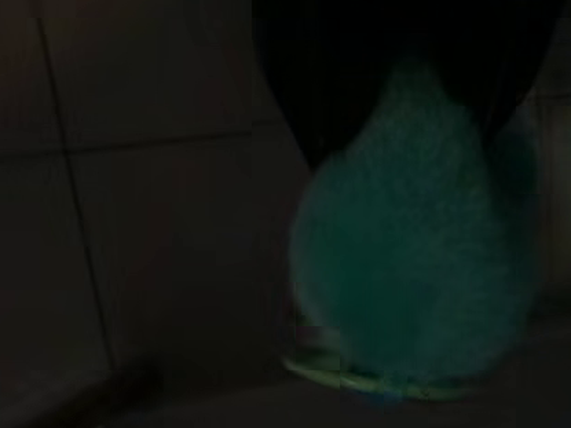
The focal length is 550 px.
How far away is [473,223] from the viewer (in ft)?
0.260

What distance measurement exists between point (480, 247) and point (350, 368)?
3.1 cm

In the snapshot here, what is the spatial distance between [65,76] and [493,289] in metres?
0.596

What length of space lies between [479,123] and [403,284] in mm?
27

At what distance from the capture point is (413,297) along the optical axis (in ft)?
0.275

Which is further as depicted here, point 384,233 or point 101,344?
point 101,344

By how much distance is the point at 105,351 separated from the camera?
620mm

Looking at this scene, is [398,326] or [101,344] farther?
[101,344]

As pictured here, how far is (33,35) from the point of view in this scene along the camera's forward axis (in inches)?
23.21

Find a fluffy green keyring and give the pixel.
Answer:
(416, 274)

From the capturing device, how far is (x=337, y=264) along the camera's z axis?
0.087 meters

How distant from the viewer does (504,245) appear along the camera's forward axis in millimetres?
78

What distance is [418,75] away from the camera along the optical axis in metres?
0.079

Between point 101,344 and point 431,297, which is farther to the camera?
point 101,344

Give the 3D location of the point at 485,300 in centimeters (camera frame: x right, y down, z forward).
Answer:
(3.0, 1.3, 7.9)

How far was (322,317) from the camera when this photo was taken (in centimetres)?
9.0

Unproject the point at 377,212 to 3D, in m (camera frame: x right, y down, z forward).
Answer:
(0.014, 0.000, 0.082)
